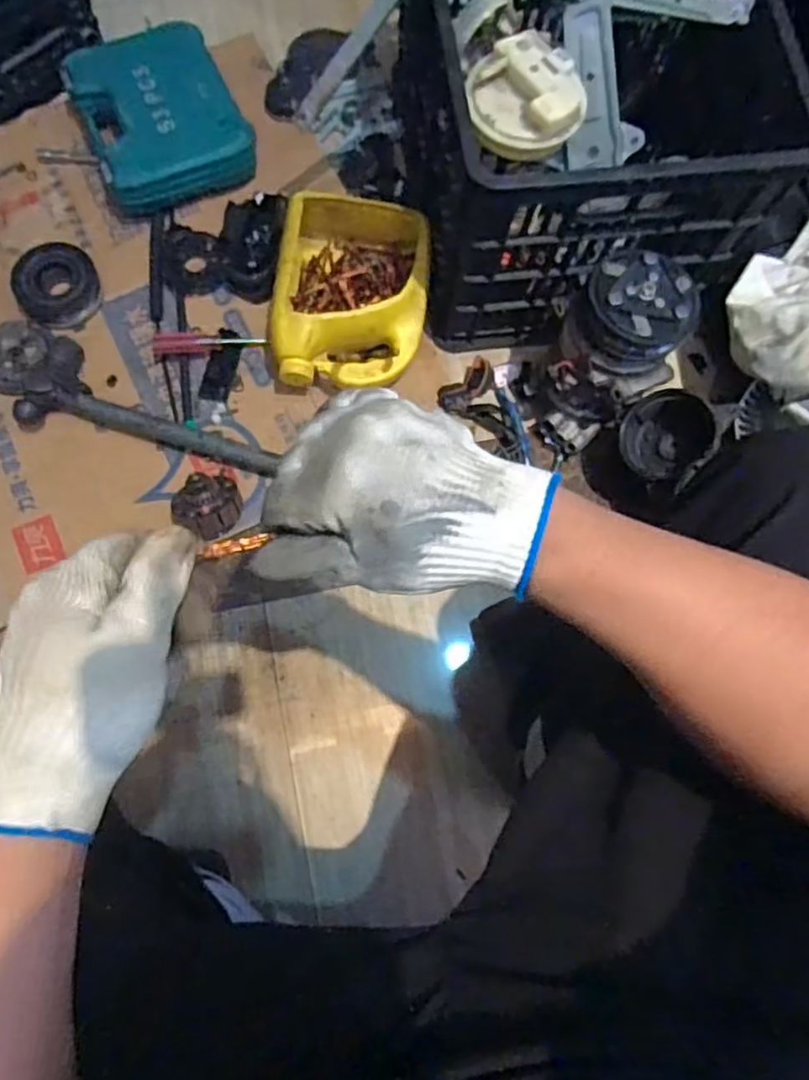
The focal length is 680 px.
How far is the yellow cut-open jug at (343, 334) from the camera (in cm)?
82.1
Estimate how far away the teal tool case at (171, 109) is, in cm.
92.3
